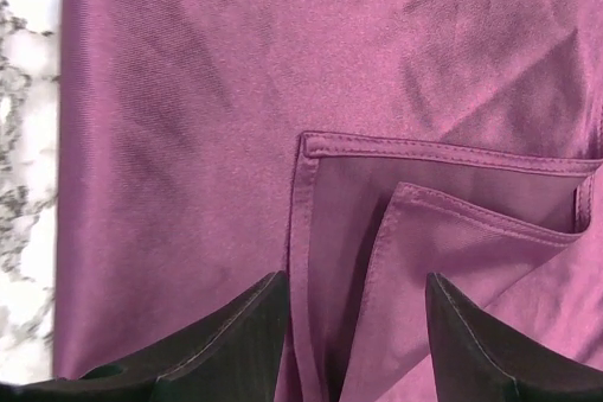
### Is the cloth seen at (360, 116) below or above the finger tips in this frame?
above

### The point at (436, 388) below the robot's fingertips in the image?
yes

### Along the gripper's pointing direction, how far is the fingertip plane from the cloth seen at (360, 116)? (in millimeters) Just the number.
70

